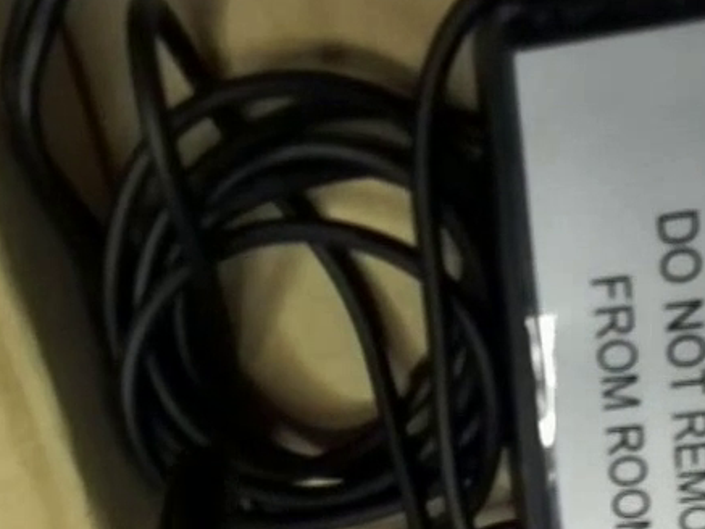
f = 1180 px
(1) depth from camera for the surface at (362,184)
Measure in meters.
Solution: 0.185
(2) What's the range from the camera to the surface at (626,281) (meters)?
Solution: 0.159
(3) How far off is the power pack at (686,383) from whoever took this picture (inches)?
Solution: 6.4
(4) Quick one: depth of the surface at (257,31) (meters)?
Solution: 0.179
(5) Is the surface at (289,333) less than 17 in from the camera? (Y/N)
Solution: Y
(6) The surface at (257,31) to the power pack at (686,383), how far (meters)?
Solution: 0.080
